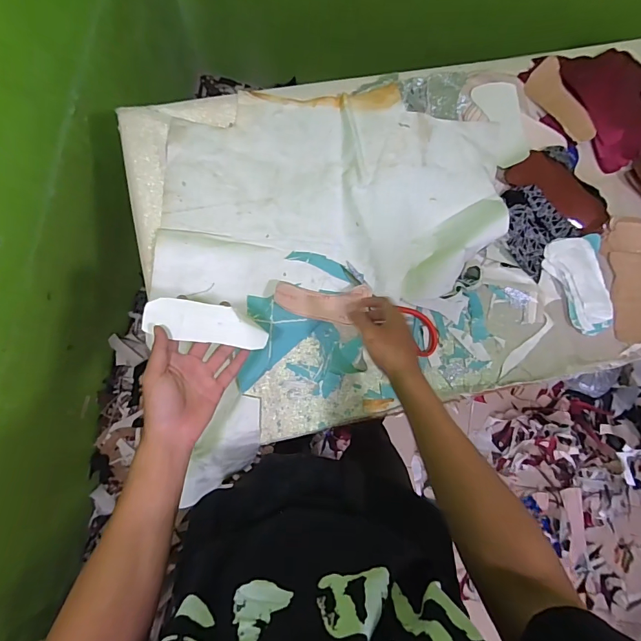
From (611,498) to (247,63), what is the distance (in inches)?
80.54

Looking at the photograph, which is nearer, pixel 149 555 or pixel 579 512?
pixel 149 555

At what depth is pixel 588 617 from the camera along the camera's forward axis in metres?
0.300

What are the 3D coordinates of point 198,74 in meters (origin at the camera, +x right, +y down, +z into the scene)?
(-0.431, -0.866, 1.431)

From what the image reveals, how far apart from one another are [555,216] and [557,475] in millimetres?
1173

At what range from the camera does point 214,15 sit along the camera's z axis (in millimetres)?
1221

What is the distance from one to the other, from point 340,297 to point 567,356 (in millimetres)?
427

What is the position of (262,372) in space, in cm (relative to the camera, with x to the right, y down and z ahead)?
(-9.7, 8.8, 67.9)

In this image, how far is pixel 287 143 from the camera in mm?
712

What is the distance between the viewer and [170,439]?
44.0 cm

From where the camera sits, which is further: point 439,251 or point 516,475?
point 516,475

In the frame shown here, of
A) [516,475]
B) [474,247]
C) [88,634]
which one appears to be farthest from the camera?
[516,475]

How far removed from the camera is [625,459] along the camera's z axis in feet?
4.883

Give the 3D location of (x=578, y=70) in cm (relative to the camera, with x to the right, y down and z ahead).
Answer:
(48.4, -46.8, 75.5)

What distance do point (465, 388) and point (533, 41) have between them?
1207 millimetres

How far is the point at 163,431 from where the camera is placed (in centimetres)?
43.6

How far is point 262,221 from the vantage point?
2.303 feet

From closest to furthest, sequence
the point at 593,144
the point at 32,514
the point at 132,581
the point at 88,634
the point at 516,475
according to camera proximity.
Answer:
the point at 88,634
the point at 132,581
the point at 593,144
the point at 32,514
the point at 516,475

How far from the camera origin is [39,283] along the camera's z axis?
0.819 meters

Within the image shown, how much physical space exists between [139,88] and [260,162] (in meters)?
0.614

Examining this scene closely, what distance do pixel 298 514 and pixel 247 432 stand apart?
239mm

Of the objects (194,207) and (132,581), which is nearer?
(132,581)

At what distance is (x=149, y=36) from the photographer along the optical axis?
1063 mm
